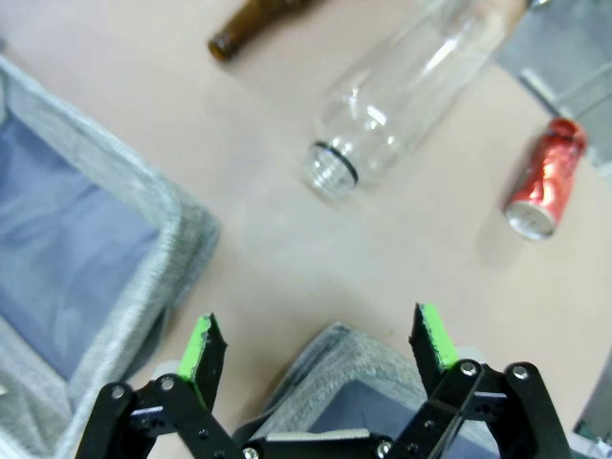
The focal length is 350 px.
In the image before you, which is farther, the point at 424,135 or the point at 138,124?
the point at 424,135

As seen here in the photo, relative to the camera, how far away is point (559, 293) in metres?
0.299

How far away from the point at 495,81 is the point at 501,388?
0.341 metres

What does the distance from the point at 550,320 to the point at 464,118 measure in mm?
227

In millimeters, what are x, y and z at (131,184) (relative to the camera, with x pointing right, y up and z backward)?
(-125, 37, -227)

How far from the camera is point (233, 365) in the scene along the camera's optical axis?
0.830 feet

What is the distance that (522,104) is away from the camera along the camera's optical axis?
315mm

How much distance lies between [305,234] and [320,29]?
0.643 ft

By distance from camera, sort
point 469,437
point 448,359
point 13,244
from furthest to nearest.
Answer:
point 469,437 > point 13,244 > point 448,359

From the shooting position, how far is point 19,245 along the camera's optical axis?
0.762 ft

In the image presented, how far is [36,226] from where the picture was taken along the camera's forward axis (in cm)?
23.7

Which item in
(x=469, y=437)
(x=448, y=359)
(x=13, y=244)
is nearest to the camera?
(x=448, y=359)

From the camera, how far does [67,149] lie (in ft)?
0.767

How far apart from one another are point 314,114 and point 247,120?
56mm

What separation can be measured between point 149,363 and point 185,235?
0.131 metres

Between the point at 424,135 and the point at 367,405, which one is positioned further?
the point at 424,135

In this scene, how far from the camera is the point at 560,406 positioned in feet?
0.945

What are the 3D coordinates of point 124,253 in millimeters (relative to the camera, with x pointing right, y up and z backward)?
(-140, -14, -245)

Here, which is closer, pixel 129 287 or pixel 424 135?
pixel 129 287

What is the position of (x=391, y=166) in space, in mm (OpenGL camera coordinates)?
(72, 58, -286)

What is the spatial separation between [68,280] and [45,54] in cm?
24.1

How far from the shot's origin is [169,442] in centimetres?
23.7

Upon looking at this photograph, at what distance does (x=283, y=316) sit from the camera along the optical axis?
0.262 meters
